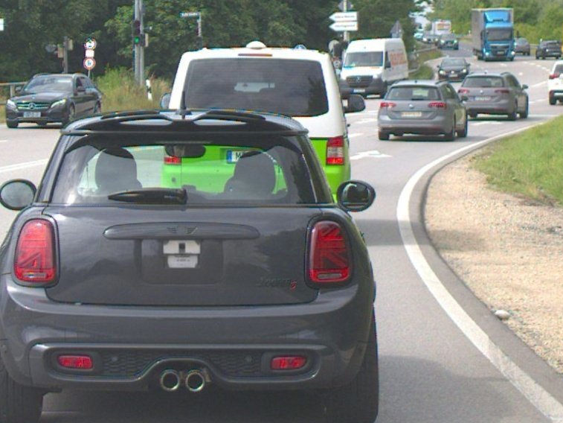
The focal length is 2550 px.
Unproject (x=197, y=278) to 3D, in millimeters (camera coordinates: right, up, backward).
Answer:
(-349, -279, -10634)

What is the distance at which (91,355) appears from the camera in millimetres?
10524

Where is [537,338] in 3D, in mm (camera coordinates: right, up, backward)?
(1586, -783, -16039)

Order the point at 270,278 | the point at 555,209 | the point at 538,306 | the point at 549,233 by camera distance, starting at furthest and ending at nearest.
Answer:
the point at 555,209, the point at 549,233, the point at 538,306, the point at 270,278

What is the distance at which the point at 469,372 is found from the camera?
1407 cm

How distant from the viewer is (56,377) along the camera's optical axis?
34.5 feet

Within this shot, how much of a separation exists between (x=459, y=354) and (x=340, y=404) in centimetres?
438

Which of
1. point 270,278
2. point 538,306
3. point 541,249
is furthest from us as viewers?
point 541,249

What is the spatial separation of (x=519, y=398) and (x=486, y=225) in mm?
17225

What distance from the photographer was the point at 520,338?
16.0m

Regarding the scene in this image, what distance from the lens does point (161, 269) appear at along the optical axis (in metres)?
10.6

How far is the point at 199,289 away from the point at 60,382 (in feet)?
2.26

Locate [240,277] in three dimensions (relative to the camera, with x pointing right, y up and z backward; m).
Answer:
(-0.17, -0.28, -10.74)

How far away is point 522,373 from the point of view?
1399cm

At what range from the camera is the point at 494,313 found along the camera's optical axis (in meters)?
17.7

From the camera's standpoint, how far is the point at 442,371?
551 inches

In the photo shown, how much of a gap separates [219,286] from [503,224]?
62.9 feet

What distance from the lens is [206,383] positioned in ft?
36.1

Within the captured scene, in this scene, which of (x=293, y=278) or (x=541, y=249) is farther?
(x=541, y=249)

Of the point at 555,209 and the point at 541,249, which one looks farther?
the point at 555,209

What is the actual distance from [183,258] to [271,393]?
67cm

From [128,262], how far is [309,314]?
79 cm

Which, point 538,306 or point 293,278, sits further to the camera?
point 538,306
